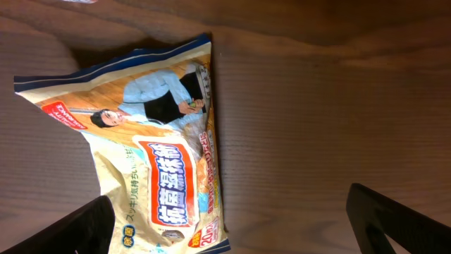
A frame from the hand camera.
<question>What is the distance that the fingertips are from the bag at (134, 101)?</question>
<answer>About 0.101 m.</answer>
